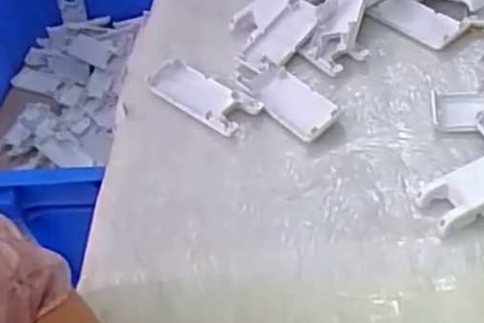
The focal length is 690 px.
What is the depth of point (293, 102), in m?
0.557
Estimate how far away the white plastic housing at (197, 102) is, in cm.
58.1
